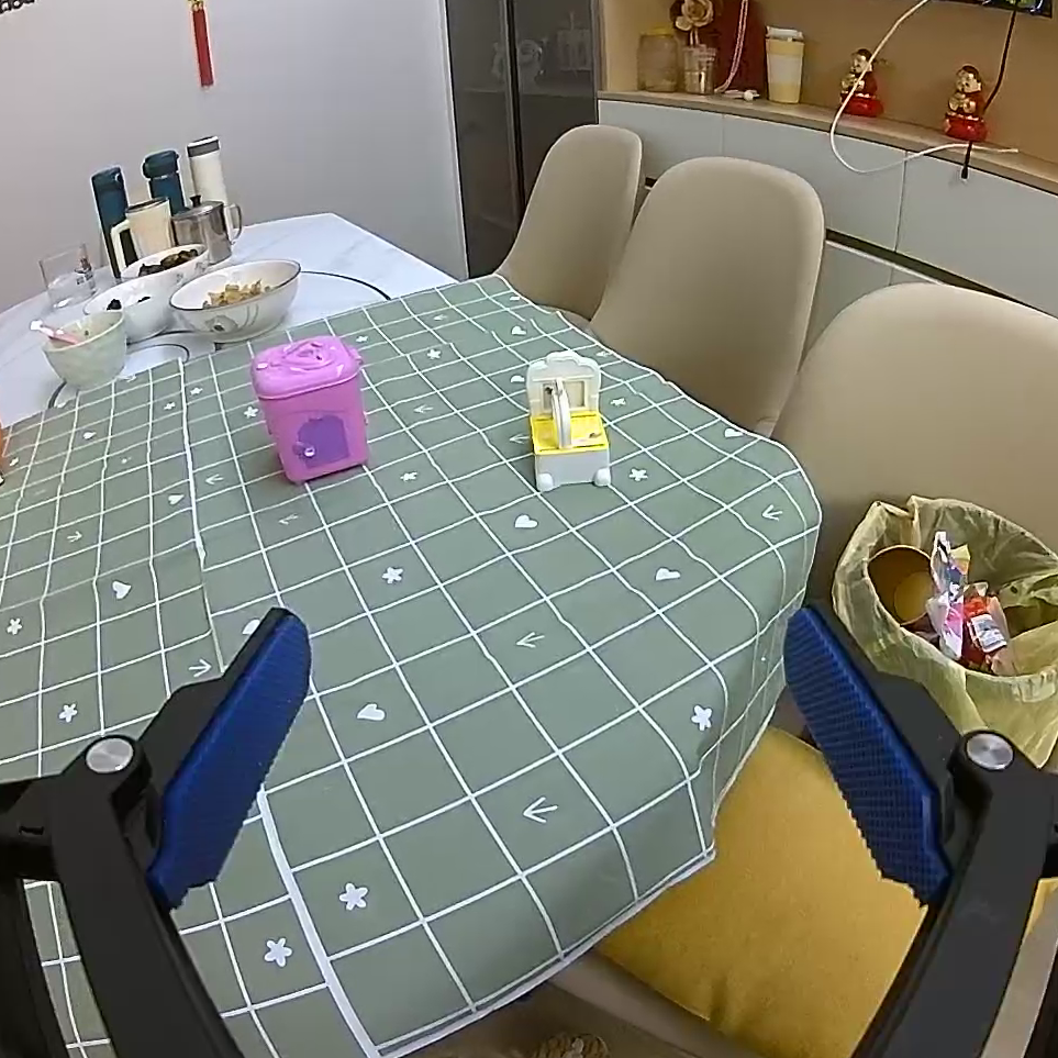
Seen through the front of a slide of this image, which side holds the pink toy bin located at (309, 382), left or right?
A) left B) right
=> A) left
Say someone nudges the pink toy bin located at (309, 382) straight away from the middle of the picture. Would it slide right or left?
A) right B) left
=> B) left
